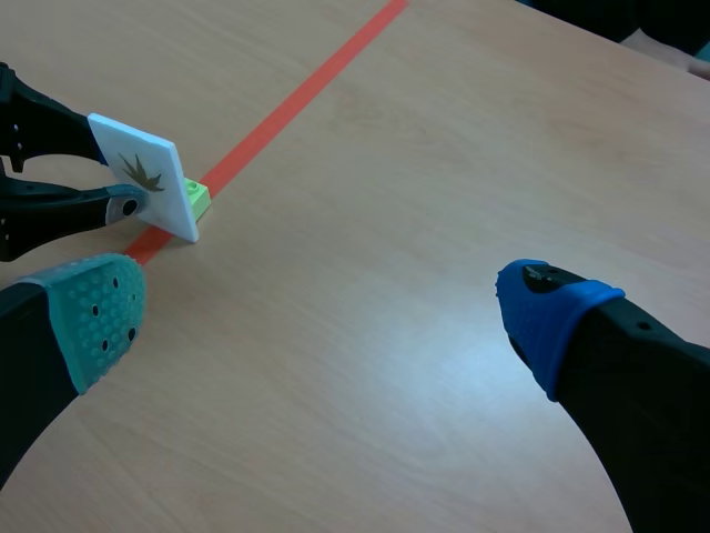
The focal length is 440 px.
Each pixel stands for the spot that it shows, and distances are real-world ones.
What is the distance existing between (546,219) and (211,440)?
12.44 inches

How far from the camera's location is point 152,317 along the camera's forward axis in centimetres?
29.9

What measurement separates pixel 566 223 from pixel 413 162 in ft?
0.478

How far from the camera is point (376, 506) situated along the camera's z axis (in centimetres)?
25.8

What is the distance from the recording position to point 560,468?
28.0 centimetres

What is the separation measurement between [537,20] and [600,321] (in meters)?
0.575

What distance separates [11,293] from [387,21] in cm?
51.6

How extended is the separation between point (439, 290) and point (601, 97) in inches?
12.56

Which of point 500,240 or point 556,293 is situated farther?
point 500,240

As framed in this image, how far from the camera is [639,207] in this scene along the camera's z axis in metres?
0.399

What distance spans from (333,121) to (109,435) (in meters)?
0.308

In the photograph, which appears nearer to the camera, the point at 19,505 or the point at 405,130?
the point at 19,505

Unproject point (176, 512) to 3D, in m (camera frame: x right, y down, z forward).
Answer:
(-0.106, 0.142, 0.246)

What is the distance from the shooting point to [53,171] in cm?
34.9

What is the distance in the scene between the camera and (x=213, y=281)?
0.318 meters

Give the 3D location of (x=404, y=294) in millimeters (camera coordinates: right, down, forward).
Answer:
(32, 23, 329)

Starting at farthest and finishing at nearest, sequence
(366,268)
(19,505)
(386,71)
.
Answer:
(386,71) > (366,268) > (19,505)

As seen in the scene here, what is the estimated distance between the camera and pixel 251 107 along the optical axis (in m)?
0.408

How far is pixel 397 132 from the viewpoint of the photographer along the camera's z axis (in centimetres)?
41.1

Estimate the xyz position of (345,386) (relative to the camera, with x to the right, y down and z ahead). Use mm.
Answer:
(-11, 82, 291)

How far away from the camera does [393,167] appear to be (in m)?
0.389

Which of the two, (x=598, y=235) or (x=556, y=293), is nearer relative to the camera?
(x=556, y=293)

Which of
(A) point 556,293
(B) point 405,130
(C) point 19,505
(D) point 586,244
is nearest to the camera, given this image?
(A) point 556,293
